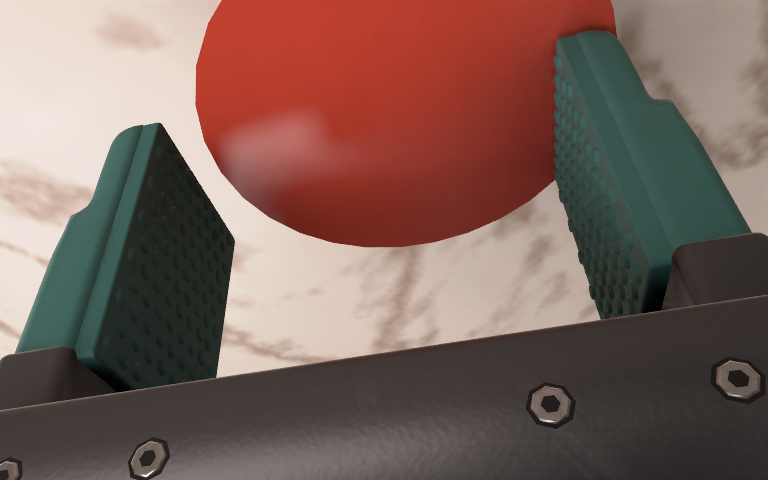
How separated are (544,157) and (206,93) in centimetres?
7.0

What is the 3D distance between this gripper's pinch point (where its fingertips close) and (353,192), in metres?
0.010

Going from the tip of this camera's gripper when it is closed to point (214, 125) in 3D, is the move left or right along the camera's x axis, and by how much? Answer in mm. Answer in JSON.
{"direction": "left", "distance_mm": 29}

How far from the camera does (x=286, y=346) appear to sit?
1.114ft

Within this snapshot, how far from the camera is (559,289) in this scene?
330 millimetres

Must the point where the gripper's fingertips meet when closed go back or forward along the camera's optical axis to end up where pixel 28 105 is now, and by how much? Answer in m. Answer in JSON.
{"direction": "forward", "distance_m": 0.078}

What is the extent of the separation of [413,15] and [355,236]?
0.184 ft

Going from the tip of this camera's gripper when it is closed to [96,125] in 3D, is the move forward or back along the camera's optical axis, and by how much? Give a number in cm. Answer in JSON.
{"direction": "forward", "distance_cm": 8.8}

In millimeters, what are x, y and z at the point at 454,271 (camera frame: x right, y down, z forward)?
(35, 16, 307)

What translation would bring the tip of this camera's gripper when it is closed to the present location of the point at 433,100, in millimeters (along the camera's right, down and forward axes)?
(12, -8, -12)

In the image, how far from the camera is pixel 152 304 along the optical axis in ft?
0.342

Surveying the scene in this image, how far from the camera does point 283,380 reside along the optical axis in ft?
0.229

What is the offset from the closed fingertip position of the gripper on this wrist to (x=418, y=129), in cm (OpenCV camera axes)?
(0.9, -0.4, -0.7)

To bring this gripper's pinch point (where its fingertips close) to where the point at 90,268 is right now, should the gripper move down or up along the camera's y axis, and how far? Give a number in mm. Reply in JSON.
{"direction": "down", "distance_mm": 23}

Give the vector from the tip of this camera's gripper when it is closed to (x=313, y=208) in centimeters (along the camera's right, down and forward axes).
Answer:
(-1.3, 1.1, 0.6)

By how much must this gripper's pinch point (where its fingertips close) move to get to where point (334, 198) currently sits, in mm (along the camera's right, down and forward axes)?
(-8, 9, 4)

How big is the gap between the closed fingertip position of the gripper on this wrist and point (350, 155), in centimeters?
0.6

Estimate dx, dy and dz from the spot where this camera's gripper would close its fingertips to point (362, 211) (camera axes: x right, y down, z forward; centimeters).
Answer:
(-0.2, 1.2, 0.8)

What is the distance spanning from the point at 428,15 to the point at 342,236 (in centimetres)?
5.7

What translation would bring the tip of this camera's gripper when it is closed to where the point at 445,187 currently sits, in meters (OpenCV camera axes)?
(0.016, 0.007, 0.006)
